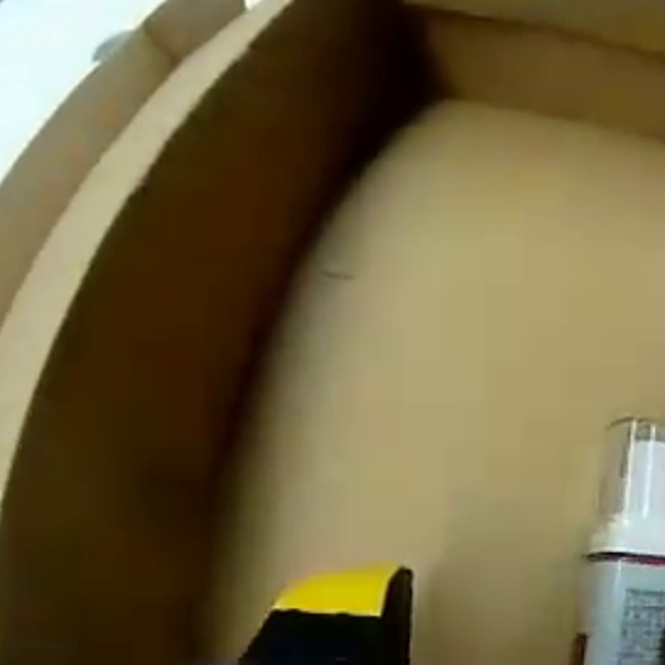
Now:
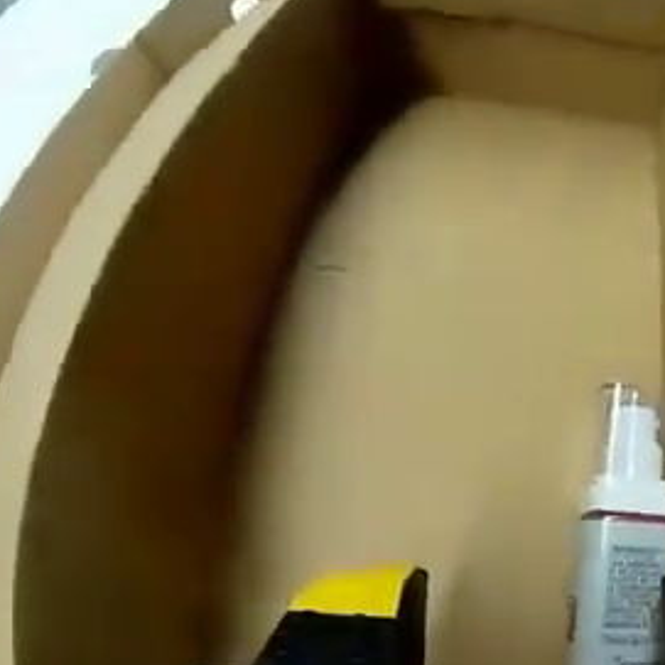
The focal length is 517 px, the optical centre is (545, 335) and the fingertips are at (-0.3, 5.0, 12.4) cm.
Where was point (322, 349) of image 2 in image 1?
[325, 356]
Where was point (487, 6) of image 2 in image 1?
[510, 9]
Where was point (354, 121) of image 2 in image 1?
[369, 119]
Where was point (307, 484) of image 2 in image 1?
[301, 490]
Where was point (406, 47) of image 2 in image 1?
[424, 48]
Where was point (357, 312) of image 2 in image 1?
[362, 320]
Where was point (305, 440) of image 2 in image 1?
[301, 446]
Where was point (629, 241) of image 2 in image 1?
[647, 259]
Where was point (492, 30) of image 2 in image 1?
[513, 35]
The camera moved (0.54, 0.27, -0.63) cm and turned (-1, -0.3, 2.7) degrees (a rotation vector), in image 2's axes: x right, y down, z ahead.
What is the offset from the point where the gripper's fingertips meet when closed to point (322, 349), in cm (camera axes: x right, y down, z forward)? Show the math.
Same point in image 1: (325, 356)
Lens distortion: too large to triangulate
Depth ≈ 17.3 cm
Right of the camera ≈ -8.0 cm
Down from the camera ≈ 0.5 cm
From the fingertips = (right, down, depth) - fingertips = (-8.0, 0.5, 17.3) - (-0.3, 5.0, 12.4) = (-7.7, -4.5, 4.9) cm
Is that point where the fingertips would close? no
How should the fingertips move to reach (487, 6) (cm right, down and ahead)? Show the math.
Same point in image 1: (510, 9)
Lens distortion: too large to triangulate
Depth ≈ 18.7 cm
Right of the camera ≈ -2.5 cm
Down from the camera ≈ -14.0 cm
From the fingertips = (right, down, depth) - fingertips = (-2.5, -14.0, 18.7) - (-0.3, 5.0, 12.4) = (-2.2, -19.0, 6.3) cm
Is that point where the fingertips would close? no
